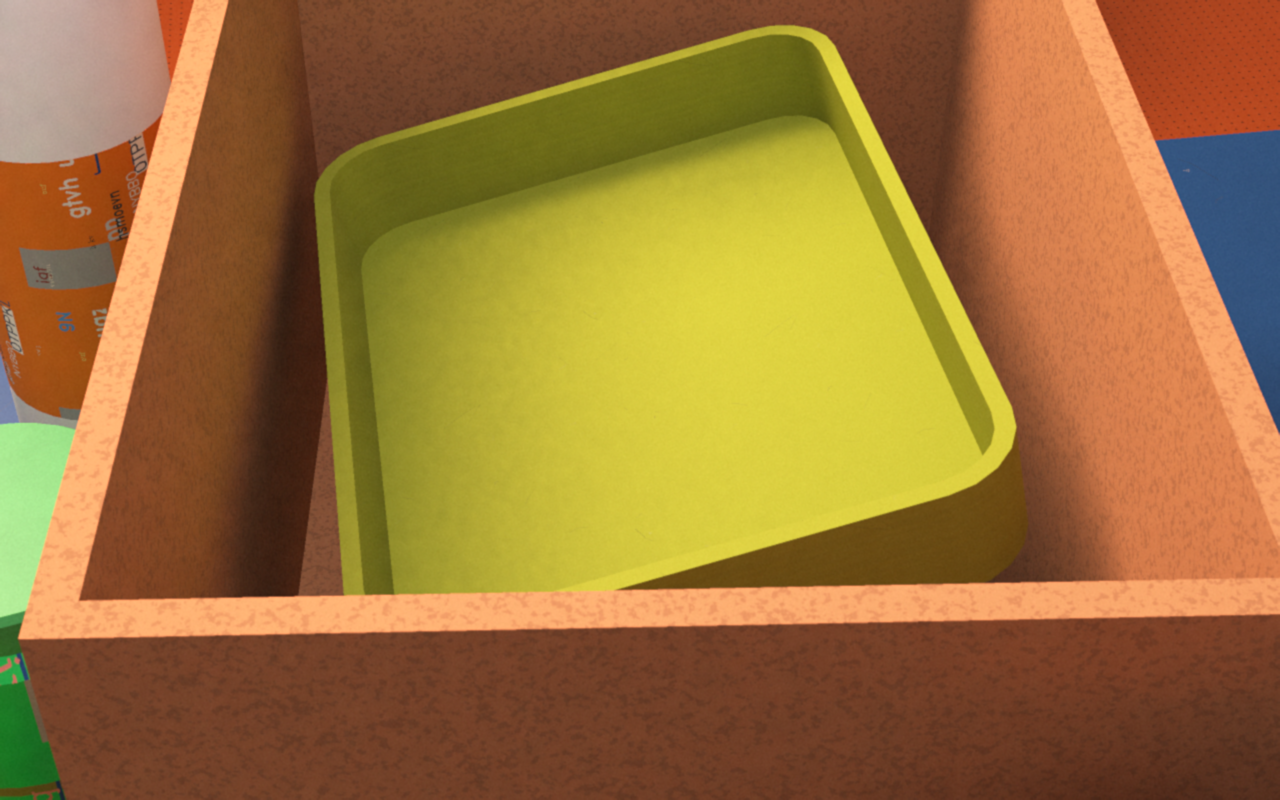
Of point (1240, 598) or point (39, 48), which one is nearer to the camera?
point (1240, 598)

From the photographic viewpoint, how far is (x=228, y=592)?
541 mm

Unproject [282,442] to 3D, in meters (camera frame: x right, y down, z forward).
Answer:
(-0.119, 0.014, 0.645)

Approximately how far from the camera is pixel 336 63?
715 mm

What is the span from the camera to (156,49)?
628mm

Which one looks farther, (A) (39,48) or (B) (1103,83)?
(A) (39,48)

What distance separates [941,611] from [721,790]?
0.07 metres

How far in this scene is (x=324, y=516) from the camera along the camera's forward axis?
70.6 cm

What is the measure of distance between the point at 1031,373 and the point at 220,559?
254mm

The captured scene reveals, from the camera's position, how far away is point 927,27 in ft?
2.34

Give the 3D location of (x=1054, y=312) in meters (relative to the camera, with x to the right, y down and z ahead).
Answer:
(0.123, -0.026, 0.575)

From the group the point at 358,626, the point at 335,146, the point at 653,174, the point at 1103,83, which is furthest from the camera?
the point at 335,146

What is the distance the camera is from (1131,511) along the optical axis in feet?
1.63

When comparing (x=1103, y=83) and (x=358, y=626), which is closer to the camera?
(x=358, y=626)

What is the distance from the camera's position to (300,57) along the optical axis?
0.70 metres

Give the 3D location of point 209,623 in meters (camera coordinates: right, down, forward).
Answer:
(-0.083, 0.043, 0.375)

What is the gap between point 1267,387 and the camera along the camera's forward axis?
77.0cm

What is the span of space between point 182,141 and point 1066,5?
0.25 m

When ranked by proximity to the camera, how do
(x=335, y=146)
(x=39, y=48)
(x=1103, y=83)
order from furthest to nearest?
(x=335, y=146), (x=39, y=48), (x=1103, y=83)

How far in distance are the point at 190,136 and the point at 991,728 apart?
0.26 metres

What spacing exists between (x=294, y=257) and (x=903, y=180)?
0.24m

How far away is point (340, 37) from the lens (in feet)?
2.32

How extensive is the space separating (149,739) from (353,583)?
5.21 inches
